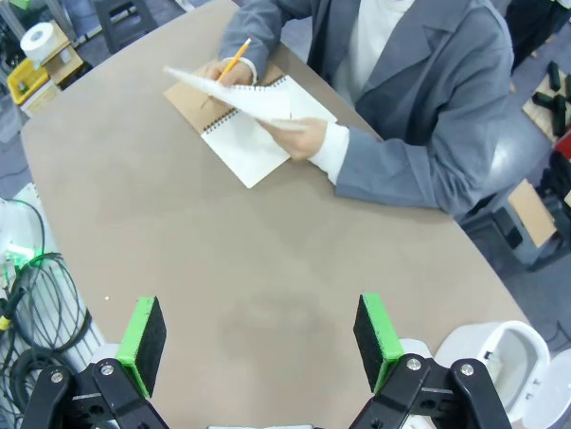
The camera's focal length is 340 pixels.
[request] Is the gap between the camera and pixel x=453, y=56 smaller than 18 cm? Reply YES or NO.
[reply] NO
[request] Which is at a greater distance from the camera, pixel x=165, y=156 or pixel x=185, y=388? Reply in plain English.
[reply] Pixel x=165, y=156, it's more distant.
[request] i need the depth for pixel x=437, y=80
Reply in plain English.
[reply] Depth: 47.6 cm.
[request] Pixel x=505, y=148 — depth? Reply in plain English.
[reply] It's 163.3 cm away.
[request] Distance of pixel x=295, y=151 from the lens? Reply in plain English.
[reply] 52.4 cm or so.
